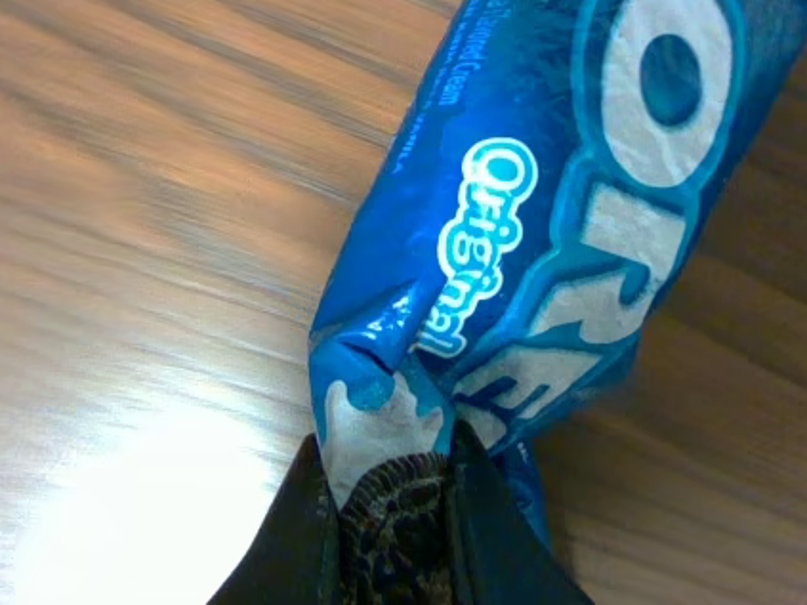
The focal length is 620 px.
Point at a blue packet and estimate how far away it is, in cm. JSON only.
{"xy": [634, 25], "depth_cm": 7.5}
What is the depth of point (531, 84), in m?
0.07
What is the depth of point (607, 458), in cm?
11.2
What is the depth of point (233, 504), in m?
0.11
